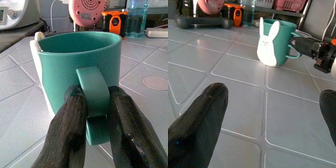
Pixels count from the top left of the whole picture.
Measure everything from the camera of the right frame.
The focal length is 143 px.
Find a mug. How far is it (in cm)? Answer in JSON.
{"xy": [275, 42], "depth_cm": 30.1}
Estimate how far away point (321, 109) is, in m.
0.100
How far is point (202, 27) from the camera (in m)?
0.524
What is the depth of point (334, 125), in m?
0.083
